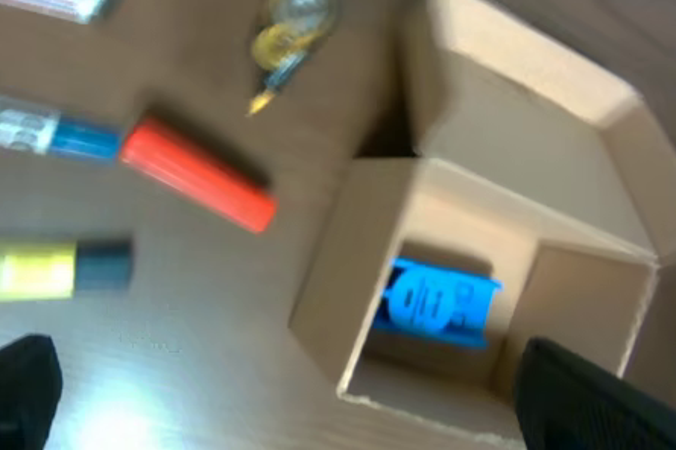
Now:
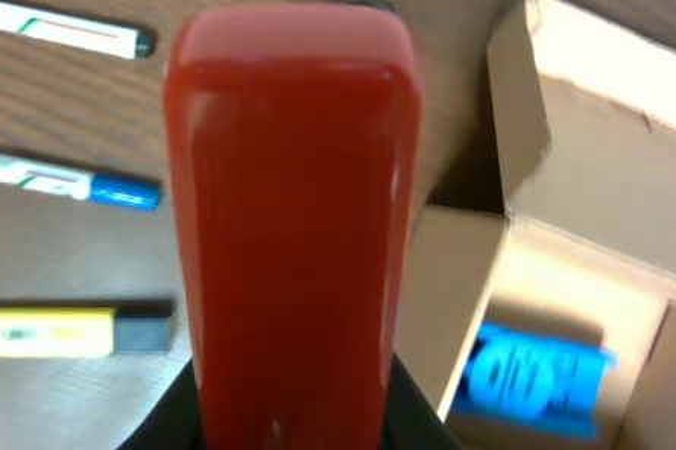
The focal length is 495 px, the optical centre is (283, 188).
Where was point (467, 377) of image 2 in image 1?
[387, 299]
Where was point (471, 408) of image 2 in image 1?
[391, 325]
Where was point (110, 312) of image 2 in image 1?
[71, 247]
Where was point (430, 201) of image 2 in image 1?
[357, 155]
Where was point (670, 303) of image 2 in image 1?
[542, 242]
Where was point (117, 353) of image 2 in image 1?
[78, 293]
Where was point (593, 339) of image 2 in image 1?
[484, 272]
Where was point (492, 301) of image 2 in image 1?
[407, 238]
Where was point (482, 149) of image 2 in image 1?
[398, 112]
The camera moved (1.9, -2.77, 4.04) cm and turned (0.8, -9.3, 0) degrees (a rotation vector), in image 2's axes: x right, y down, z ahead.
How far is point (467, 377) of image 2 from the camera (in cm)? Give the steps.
Same point in image 1: (387, 299)
Lens distortion: small
Corrected for the turn = (387, 299) rotated by (-0.8, 9.3, 0) degrees = (475, 312)
Parallax in y = 312 - 377 = -65 px
Pixels from centre = 312 - 188 = 124 px
Depth = (focal length * move down - pixels from centre * move ahead) / parallax = (495 * (-2.77) - 124 * 4.04) / (-65) = (-1371.15 - 500.96) / (-65) = -1872.11 / (-65) = 28.8 cm
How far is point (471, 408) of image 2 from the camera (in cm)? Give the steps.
Same point in image 1: (391, 325)
Lens distortion: small
Corrected for the turn = (391, 325) rotated by (-0.8, 9.3, 0) degrees = (480, 340)
Parallax in y = 340 - 408 = -68 px
Pixels from centre = 340 - 188 = 152 px
Depth = (focal length * move down - pixels from centre * move ahead) / parallax = (495 * (-2.77) - 152 * 4.04) / (-68) = (-1371.15 - 614.08) / (-68) = -1985.23 / (-68) = 29.2 cm
